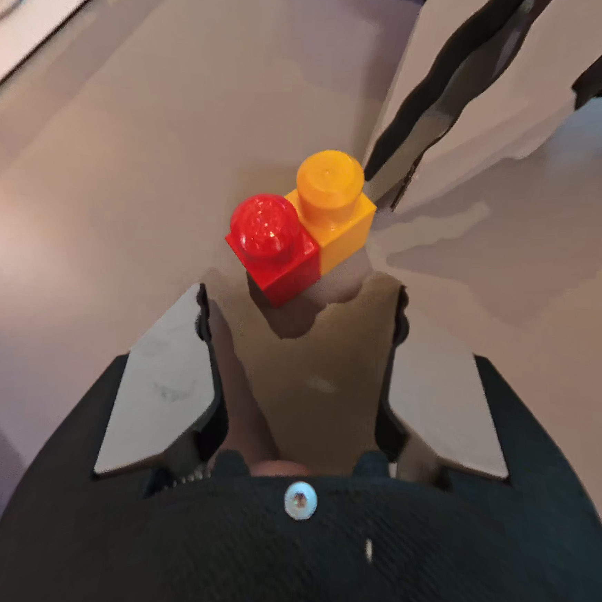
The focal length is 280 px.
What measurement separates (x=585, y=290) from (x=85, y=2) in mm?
412

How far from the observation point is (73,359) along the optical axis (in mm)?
154

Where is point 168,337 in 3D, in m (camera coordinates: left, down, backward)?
(0.045, 0.012, -0.093)

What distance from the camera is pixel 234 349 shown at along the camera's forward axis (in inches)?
5.90

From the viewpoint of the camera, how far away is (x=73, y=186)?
186mm

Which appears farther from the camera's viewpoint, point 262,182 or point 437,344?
point 262,182

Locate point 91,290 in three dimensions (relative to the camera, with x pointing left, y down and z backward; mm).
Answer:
(123, -6, -164)

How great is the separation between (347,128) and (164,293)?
15.5cm

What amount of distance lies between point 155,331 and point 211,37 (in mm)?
239

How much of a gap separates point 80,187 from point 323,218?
17.4cm

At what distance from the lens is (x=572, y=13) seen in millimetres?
83

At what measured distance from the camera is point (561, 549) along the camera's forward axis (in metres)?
0.05

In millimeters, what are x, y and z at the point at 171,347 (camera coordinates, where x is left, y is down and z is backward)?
(42, 15, -89)

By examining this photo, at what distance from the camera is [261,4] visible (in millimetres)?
219

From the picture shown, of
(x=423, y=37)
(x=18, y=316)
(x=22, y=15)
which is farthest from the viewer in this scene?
(x=22, y=15)

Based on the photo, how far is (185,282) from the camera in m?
0.16

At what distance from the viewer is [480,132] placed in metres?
0.10

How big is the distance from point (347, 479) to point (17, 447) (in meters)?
0.18

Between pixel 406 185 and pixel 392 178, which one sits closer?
pixel 406 185

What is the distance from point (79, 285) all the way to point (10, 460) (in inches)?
3.77

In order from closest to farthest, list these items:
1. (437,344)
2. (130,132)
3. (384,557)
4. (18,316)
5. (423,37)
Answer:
(384,557) < (437,344) < (423,37) < (18,316) < (130,132)

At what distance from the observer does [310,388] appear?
0.466 feet
